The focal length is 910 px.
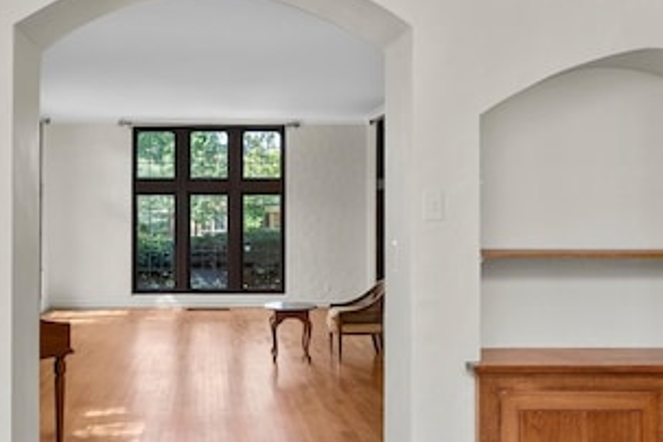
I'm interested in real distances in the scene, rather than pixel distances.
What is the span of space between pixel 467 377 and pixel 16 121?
7.31ft

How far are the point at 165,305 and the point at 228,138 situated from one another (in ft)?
9.40

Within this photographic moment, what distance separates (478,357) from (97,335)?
7637 mm

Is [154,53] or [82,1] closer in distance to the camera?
[82,1]

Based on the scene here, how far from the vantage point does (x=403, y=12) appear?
399 cm

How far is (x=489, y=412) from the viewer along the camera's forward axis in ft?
12.8

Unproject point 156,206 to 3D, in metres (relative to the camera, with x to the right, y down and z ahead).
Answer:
(-2.83, -0.23, 14.48)

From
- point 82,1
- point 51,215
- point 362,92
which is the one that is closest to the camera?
point 82,1

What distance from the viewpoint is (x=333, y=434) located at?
20.0ft

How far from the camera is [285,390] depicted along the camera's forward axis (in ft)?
24.9

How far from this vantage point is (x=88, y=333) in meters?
11.0

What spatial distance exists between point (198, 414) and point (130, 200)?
8.20 meters

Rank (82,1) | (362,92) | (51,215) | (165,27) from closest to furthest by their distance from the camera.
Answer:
1. (82,1)
2. (165,27)
3. (362,92)
4. (51,215)

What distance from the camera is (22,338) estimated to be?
3.93 m

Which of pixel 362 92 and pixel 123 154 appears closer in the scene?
pixel 362 92

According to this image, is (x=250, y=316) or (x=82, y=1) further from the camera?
(x=250, y=316)

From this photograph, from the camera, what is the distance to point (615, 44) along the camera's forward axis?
13.5 ft

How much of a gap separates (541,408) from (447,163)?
1093 mm

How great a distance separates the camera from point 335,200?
48.6ft

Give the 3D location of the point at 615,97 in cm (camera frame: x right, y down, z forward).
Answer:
(132, -58, 455)

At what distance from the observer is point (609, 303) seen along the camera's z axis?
454 centimetres

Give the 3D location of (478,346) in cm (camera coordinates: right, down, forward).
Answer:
(61, 54, 401)

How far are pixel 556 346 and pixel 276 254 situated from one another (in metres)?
10.5
